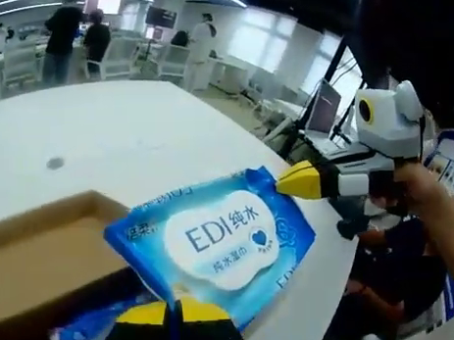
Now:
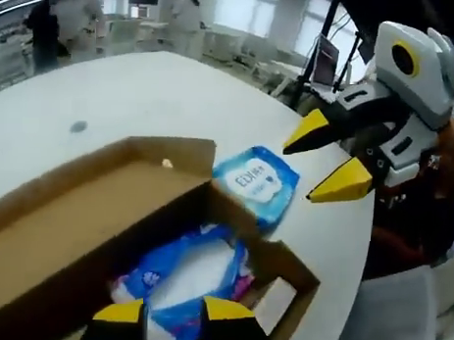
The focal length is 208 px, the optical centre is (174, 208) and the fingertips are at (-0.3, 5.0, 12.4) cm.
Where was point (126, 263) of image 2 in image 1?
[64, 317]
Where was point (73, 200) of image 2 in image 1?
[32, 247]
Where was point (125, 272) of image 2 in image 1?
[62, 325]
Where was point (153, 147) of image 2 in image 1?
[104, 209]
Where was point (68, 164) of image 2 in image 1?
[31, 211]
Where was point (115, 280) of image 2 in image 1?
[53, 329]
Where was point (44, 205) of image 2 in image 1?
[9, 245]
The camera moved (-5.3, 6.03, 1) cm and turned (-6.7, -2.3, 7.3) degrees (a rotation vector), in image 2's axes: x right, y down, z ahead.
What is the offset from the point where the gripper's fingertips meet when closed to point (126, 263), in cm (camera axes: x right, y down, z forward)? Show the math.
In image 1: (64, 317)
Lens distortion: too large to triangulate
Depth by eye ≈ 18.4 cm
Right of the camera ≈ -4.4 cm
Down from the camera ≈ 5.1 cm
From the fingertips = (right, down, depth) − fingertips = (-4.4, 5.1, 18.4) − (-0.3, 5.0, 12.4) = (-4.1, 0.1, 6.0) cm
Between the fingers? no
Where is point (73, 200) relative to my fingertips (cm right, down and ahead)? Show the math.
In image 1: (32, 247)
Lens distortion: too large to triangulate
Depth by eye ≈ 23.8 cm
Right of the camera ≈ -12.7 cm
Down from the camera ≈ -1.0 cm
From the fingertips = (right, down, depth) − fingertips = (-12.7, -1.0, 23.8) − (-0.3, 5.0, 12.4) = (-12.4, -6.0, 11.4) cm
Between the fingers? no
